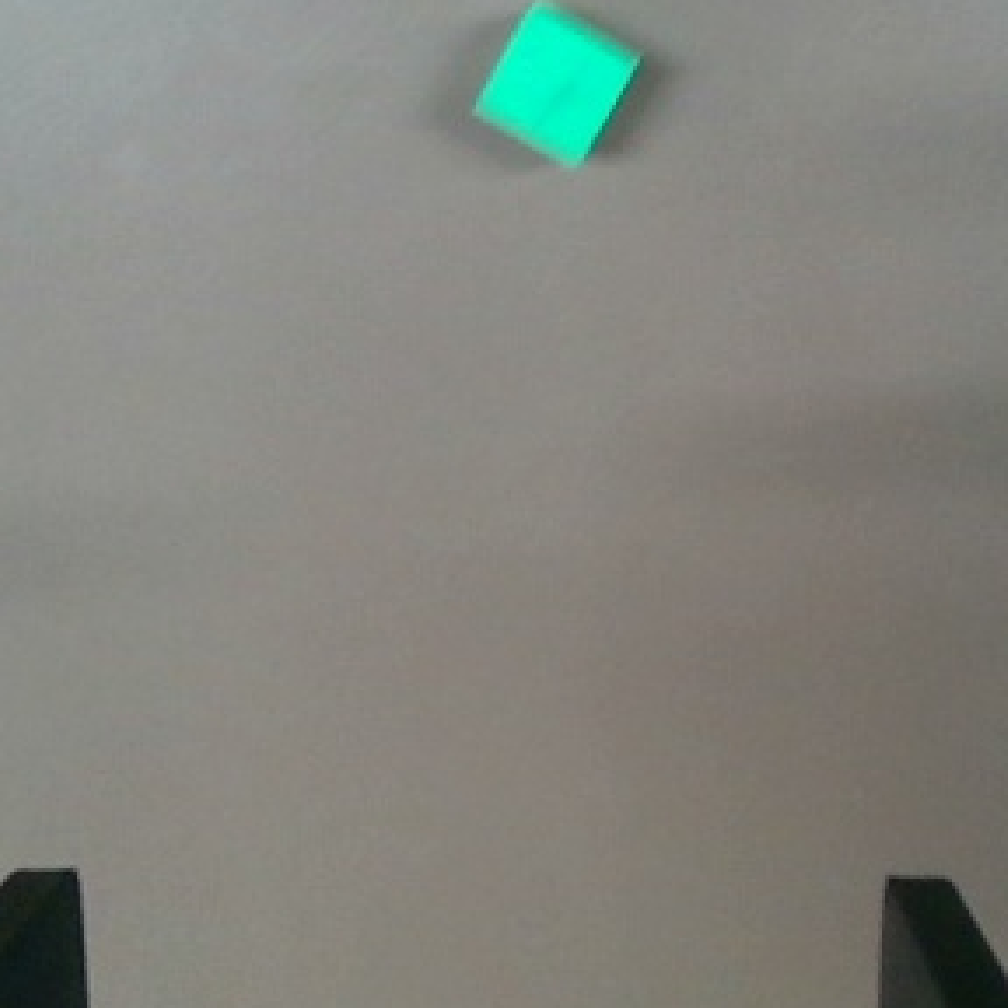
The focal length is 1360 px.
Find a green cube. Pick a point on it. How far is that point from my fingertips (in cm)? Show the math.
Where the fingertips would meet: pixel (485, 961), depth: about 16.4 cm
Green cube: pixel (554, 85), depth: about 42.0 cm
Ahead = object depth - fingertip depth = 42.0 - 16.4 = 25.6 cm
Right of the fingertips: about 0.5 cm
Down from the fingertips: about -17.5 cm
Straight-line distance = sqrt(ahead^2 + right^2 + down^2) = sqrt(25.6^2 + 0.5^2 + (-17.5)^2) = 31.0 cm
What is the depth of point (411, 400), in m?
0.471
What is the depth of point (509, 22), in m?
0.435
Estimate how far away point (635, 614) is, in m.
0.490
